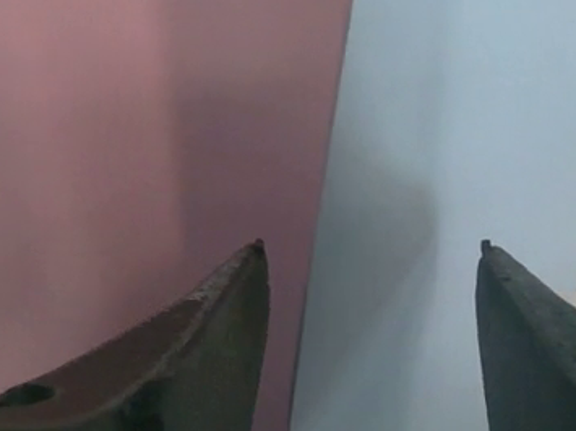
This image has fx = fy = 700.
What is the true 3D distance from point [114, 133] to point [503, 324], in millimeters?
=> 115 mm.
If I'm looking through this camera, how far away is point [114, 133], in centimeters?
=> 18.5 cm.
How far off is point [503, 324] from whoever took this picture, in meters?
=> 0.110 m.
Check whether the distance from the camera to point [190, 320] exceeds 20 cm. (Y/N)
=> N.
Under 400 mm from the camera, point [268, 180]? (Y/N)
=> Y.
